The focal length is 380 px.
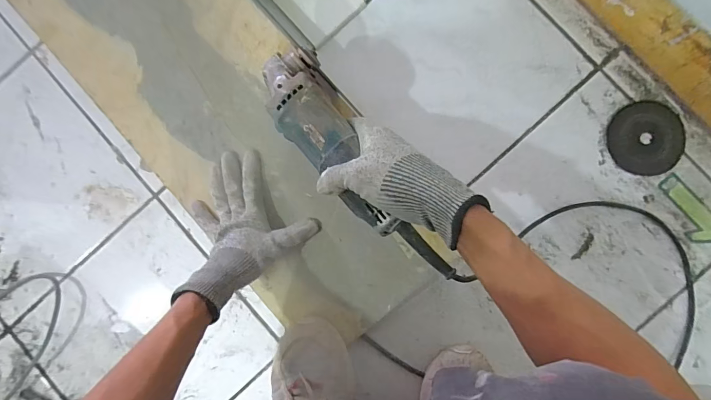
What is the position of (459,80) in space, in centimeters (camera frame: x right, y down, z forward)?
(15.1, -17.4, 55.5)

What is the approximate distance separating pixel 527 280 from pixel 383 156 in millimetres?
164

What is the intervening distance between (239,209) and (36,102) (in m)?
0.386

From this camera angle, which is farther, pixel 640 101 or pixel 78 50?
pixel 78 50

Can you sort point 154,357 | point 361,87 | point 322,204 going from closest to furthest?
point 154,357, point 322,204, point 361,87

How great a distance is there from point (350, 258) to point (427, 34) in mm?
343

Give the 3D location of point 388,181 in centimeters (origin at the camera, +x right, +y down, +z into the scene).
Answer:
(3.0, -1.6, 34.2)

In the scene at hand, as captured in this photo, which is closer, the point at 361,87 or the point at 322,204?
the point at 322,204

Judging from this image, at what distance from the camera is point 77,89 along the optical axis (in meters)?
0.609

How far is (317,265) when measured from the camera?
0.518 meters

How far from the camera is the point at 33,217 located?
59.7 cm

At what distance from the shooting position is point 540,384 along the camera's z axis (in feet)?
0.491

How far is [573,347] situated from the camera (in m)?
0.289

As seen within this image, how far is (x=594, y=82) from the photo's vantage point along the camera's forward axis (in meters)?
0.535

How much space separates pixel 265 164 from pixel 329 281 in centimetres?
18.1

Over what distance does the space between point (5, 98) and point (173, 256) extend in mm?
368

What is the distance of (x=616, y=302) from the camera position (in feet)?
1.692

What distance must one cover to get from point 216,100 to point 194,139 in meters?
0.065

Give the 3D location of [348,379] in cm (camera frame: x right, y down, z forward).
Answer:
(-0.9, 23.3, 49.0)

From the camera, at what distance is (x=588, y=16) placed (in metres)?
0.539

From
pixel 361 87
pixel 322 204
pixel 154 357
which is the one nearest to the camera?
pixel 154 357

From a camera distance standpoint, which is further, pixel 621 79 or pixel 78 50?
pixel 78 50

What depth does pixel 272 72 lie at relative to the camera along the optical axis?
1.459 feet
